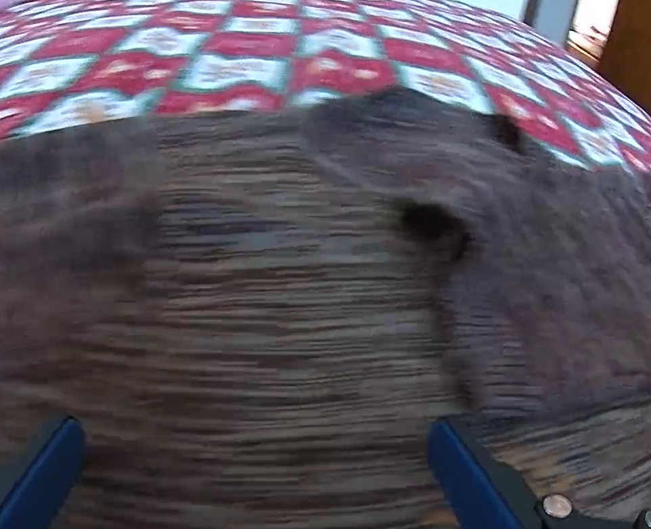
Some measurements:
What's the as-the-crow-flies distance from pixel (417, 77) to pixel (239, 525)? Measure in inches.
~14 in
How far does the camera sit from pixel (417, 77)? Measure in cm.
The depth is 35 cm.
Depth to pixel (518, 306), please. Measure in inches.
It's roughly 6 in from the lens.
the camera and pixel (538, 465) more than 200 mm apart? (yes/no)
No
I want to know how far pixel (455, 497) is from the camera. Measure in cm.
9 cm or so.
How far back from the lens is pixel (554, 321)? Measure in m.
Its depth is about 0.16 m.
